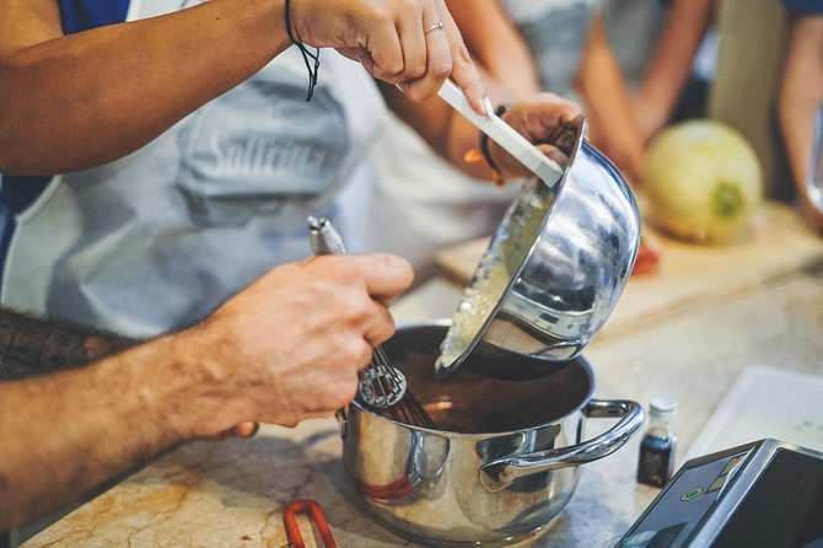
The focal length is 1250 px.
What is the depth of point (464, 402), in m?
1.107
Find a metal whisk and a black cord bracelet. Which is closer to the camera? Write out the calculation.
Metal whisk: pixel (380, 369), depth ≈ 99.6 cm
Black cord bracelet: pixel (485, 139), depth ≈ 120.3 cm
Depths: 99.6 < 120.3
Answer: metal whisk
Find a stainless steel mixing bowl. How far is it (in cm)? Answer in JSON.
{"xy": [549, 270], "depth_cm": 93.3}
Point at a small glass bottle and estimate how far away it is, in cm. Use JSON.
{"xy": [657, 444], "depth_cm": 104.7}
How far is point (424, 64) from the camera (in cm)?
93.9
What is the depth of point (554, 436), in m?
0.936
